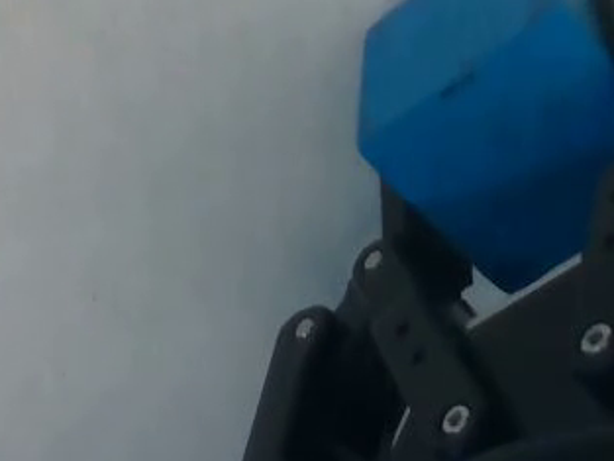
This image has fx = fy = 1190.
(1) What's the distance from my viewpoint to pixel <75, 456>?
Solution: 36 centimeters
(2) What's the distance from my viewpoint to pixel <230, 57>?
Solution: 28 centimeters
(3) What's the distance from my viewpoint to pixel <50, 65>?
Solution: 29 centimeters
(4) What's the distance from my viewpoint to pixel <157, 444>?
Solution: 36 centimeters
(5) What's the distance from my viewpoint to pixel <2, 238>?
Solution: 32 centimeters
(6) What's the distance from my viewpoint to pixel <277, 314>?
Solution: 33 centimeters
